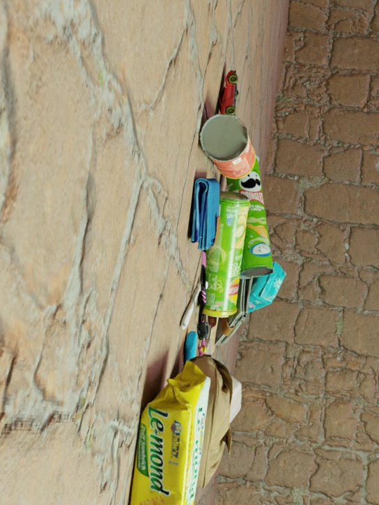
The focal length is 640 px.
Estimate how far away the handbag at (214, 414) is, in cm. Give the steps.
Edges: (195, 357), (205, 485)
Actual span parallel to the image plane ≈ 20.2 cm
Apparent span = sqrt((205 - 195)^2 + (485 - 357)^2) = 128 px
Distance = focal length * actual span / apparent span = 640 * 20.2 / 128 = 101.0 cm
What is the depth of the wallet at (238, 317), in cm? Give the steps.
Edges: (252, 278), (217, 345)
Actual span parallel to the image plane ≈ 14.6 cm
Apparent span = sqrt((252 - 217)^2 + (345 - 278)^2) = 76 px
Distance = focal length * actual span / apparent span = 640 * 14.6 / 76 = 122.9 cm
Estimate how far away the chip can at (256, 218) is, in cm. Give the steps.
Edges: (255, 158), (272, 271)
Actual span parallel to the image plane ≈ 22.1 cm
Apparent span = sqrt((272 - 255)^2 + (271 - 158)^2) = 114 px
Distance = focal length * actual span / apparent span = 640 * 22.1 / 114 = 124.1 cm
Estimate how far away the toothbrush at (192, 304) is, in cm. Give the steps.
Edges: (203, 289), (180, 328)
Actual span parallel to the image plane ≈ 7.4 cm
Apparent span = sqrt((203 - 180)^2 + (328 - 289)^2) = 45 px
Distance = focal length * actual span / apparent span = 640 * 7.4 / 45 = 105.2 cm
